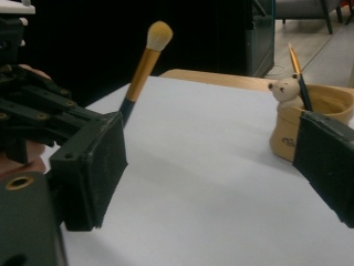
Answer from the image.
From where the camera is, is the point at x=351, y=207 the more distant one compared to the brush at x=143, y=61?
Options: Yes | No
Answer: No
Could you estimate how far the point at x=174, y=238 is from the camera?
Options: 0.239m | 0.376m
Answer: 0.239m
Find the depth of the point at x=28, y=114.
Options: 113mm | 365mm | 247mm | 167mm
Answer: 167mm
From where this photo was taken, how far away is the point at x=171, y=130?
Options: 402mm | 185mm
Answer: 402mm
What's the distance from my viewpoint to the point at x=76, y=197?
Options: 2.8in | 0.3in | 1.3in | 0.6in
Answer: 2.8in
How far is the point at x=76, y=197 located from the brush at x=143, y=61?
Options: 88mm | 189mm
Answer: 88mm
